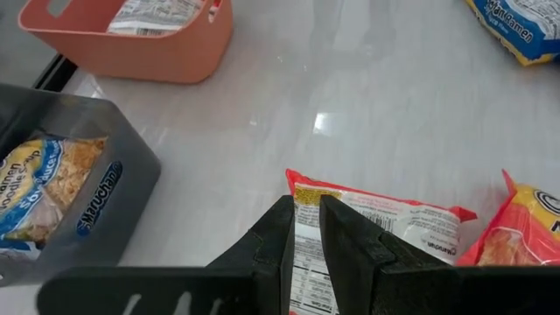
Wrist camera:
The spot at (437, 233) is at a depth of 193 mm.
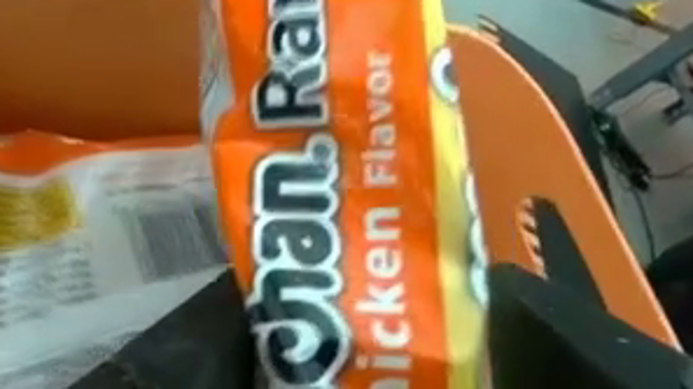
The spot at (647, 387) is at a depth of 70 mm.
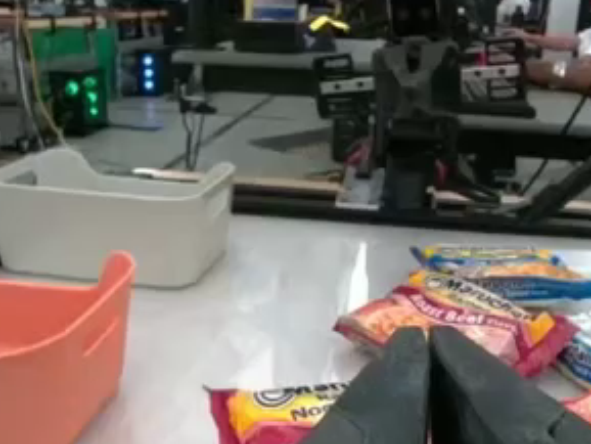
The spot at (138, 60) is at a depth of 5682 mm.
